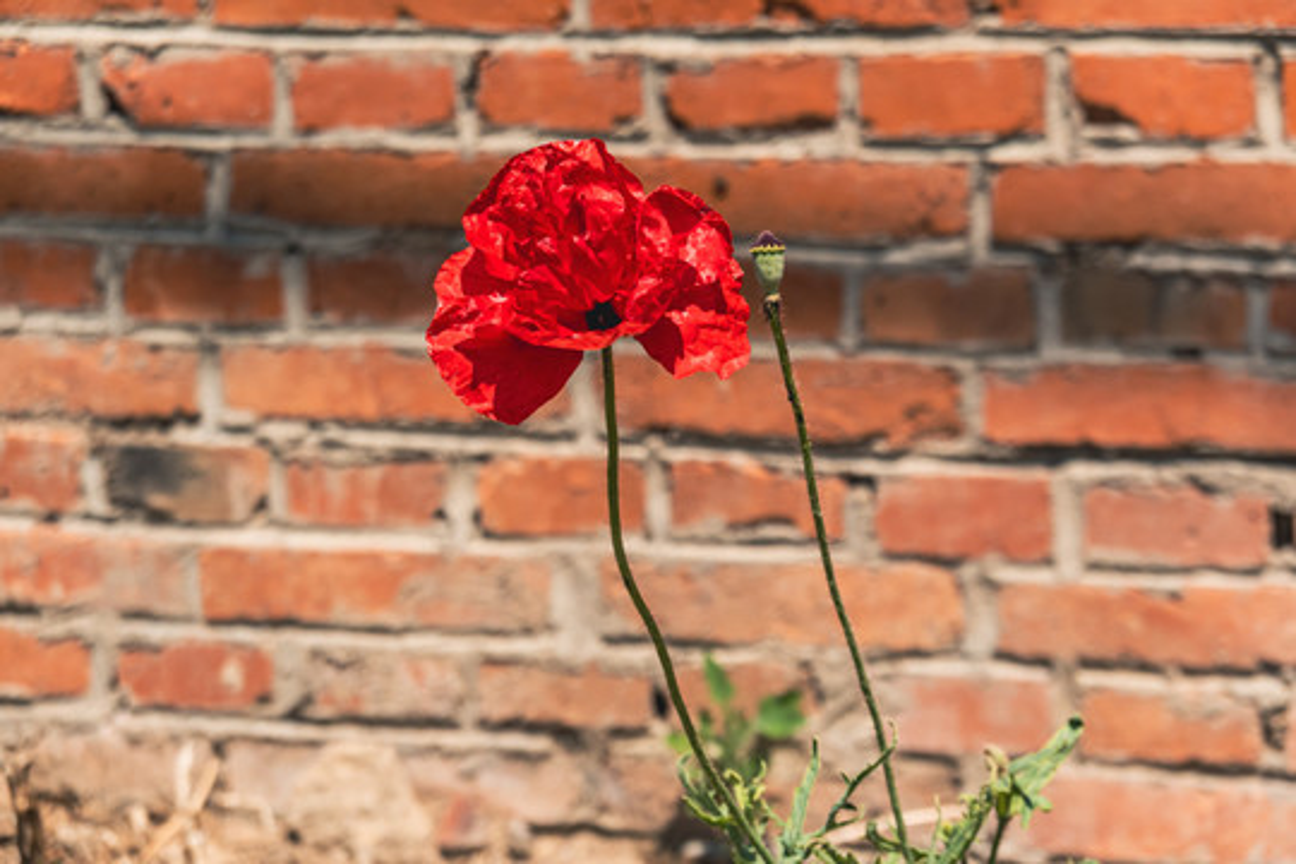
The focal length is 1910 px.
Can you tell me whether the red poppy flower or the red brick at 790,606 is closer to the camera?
red poppy flower
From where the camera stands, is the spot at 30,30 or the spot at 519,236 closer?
spot at 519,236
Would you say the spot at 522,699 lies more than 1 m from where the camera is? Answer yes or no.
yes
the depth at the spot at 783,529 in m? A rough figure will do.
1.3
